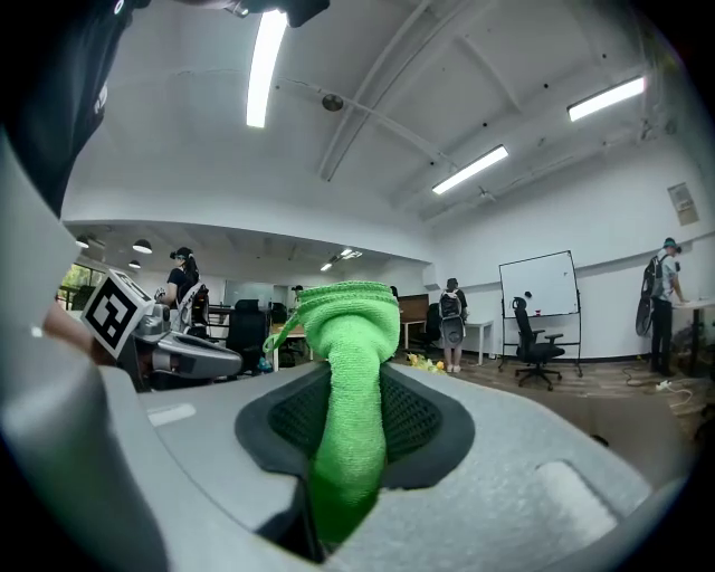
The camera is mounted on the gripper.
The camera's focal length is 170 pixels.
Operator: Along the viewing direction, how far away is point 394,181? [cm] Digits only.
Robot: 283
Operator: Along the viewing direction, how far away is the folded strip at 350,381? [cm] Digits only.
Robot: 8
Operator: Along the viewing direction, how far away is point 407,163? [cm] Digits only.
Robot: 239
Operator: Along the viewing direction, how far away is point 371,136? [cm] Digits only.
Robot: 194
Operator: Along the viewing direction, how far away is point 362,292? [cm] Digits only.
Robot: 11
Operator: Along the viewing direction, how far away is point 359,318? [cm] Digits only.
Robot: 10
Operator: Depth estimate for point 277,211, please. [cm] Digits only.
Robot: 220
